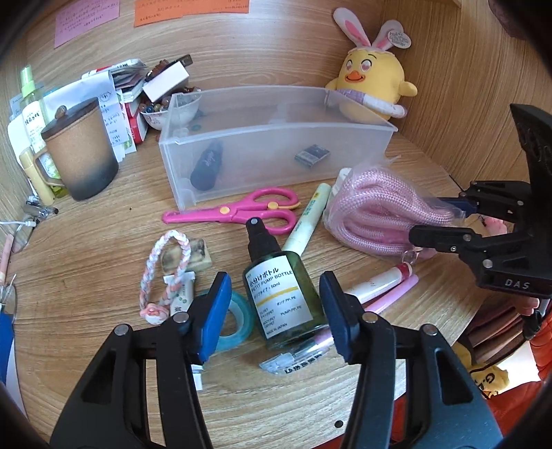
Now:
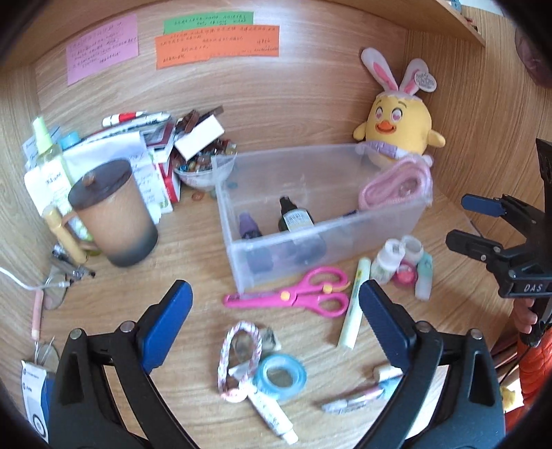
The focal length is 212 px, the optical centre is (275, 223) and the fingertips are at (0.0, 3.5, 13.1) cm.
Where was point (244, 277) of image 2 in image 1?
[183, 189]
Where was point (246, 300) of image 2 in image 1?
[184, 215]
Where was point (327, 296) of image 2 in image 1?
[272, 212]
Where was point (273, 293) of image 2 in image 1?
[213, 208]
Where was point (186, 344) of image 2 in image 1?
[120, 262]
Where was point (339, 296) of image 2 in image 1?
[286, 213]
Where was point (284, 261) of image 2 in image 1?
[226, 174]
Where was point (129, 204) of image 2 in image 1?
[91, 132]
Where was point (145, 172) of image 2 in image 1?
[112, 112]
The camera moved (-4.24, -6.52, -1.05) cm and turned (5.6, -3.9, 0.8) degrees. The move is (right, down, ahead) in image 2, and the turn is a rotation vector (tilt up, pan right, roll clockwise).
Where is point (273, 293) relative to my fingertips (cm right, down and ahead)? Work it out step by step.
Match in image 1: (213, 208)
Lens distortion: small
Without the rotation = (213, 208) rotated by (-5.6, 3.9, -0.8) degrees = (228, 230)
Parallax in y = 230 - 293 = -63 px
Pixels from centre = 230 - 223 = 7 px
Depth = (focal length × move down - pixels from centre × move ahead) / parallax = (212 × (-6.52) - 7 × (-1.05)) / (-63) = (-1382.24 - (-7.35)) / (-63) = -1374.89 / (-63) = 21.8 cm
Right of the camera ≈ -0.3 cm
Down from the camera ≈ 7.4 cm
Offset = (right, down, depth) - fingertips = (-0.3, 7.4, 21.8) - (0.0, 3.5, 13.1) = (-0.3, 3.9, 8.7) cm
Is that point where the fingertips would close? no
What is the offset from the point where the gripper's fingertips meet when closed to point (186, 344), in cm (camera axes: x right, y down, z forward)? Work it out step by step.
Match in image 1: (120, 262)
Lens distortion: too large to triangulate
Depth ≈ 16.7 cm
Right of the camera ≈ -8.6 cm
Down from the camera ≈ 11.7 cm
Offset = (right, down, depth) - fingertips = (-8.6, 11.7, 16.7) - (0.0, 3.5, 13.1) = (-8.6, 8.2, 3.6) cm
Is that point where the fingertips would close? no
